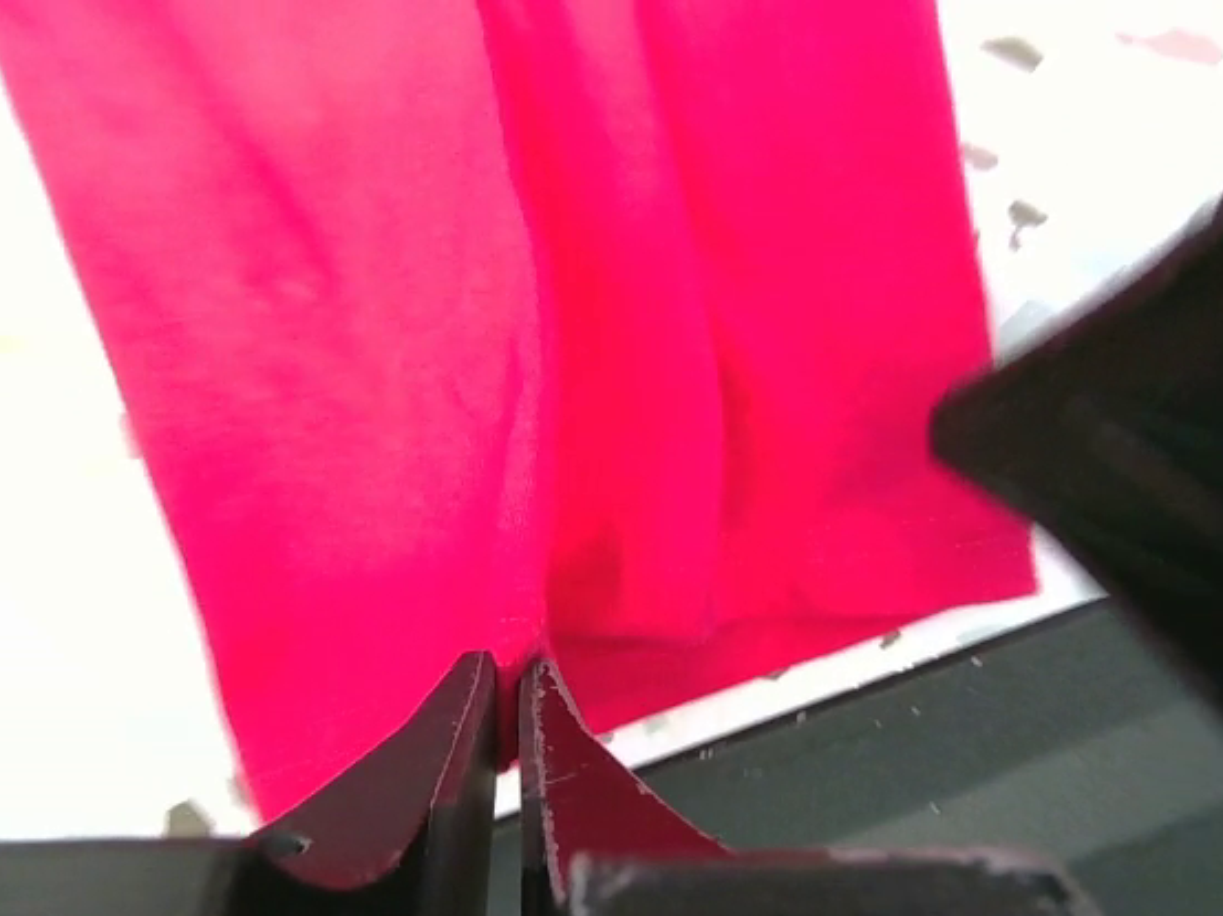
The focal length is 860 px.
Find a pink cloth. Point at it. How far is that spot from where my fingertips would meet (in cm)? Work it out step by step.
Where the fingertips would meet: at (507, 679), depth ≈ 14.8 cm
Pink cloth: at (533, 325), depth ≈ 19.3 cm
Forward = object depth − fingertip depth = 19.3 − 14.8 = 4.5 cm
Right of the fingertips ≈ 0.3 cm
Down from the fingertips ≈ -7.2 cm
Straight-line distance = √(forward² + right² + down²) = √(4.5² + 0.3² + (-7.2)²) = 8.5 cm
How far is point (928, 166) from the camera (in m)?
0.197
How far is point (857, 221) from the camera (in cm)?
19.8
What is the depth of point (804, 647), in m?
0.209
